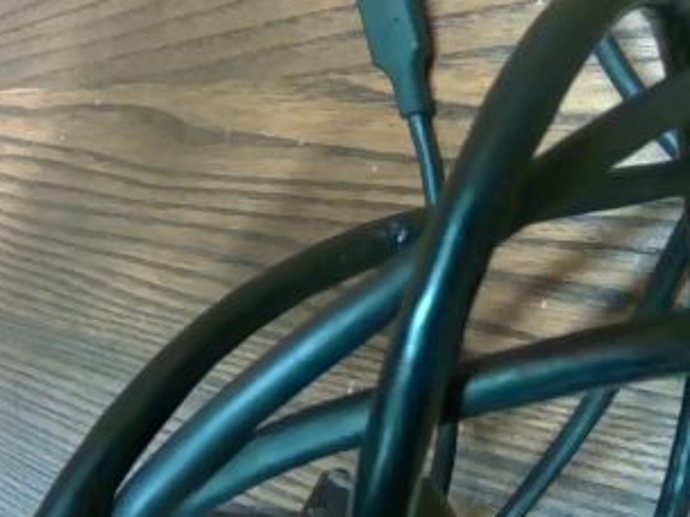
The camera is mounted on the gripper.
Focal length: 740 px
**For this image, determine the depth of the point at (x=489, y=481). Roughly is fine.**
140 mm

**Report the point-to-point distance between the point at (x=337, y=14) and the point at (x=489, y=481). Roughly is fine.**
103 mm

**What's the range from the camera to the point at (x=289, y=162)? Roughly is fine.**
171 mm

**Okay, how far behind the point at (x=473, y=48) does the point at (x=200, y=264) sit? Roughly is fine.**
48 mm

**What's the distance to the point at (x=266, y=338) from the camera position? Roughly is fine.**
176 mm

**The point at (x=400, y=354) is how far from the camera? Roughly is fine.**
61 mm

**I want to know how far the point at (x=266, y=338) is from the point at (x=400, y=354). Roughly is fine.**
118 mm

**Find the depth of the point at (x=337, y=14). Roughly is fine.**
162 mm

